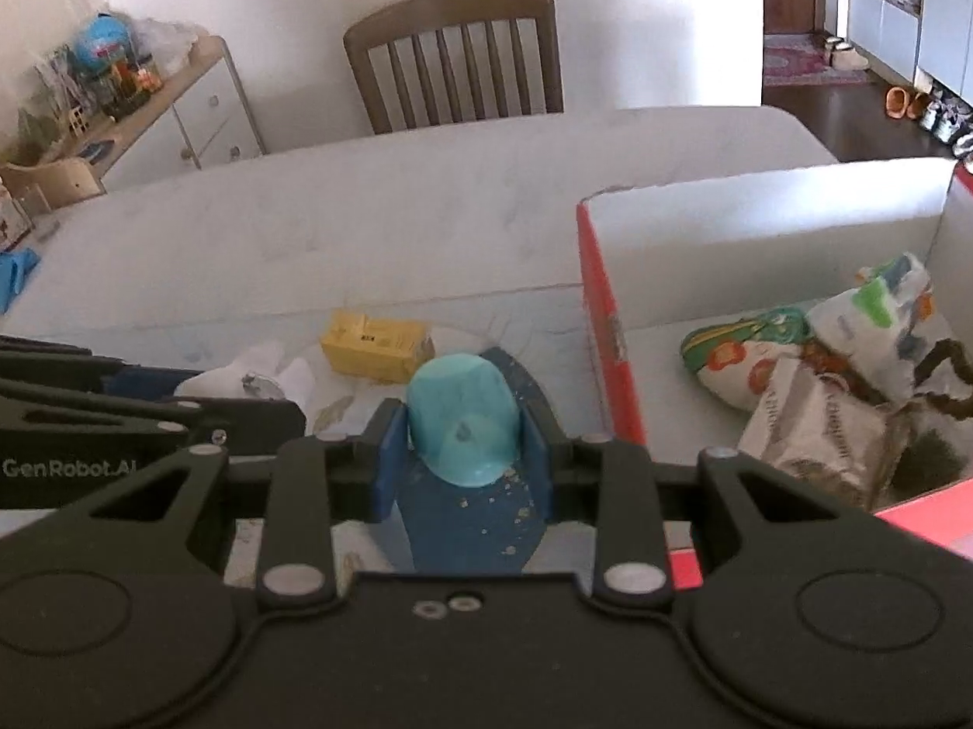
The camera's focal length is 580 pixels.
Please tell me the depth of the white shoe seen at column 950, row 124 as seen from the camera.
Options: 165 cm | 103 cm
165 cm
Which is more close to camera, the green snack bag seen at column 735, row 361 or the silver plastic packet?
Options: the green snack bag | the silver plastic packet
the silver plastic packet
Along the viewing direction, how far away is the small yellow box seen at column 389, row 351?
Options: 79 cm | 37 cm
37 cm
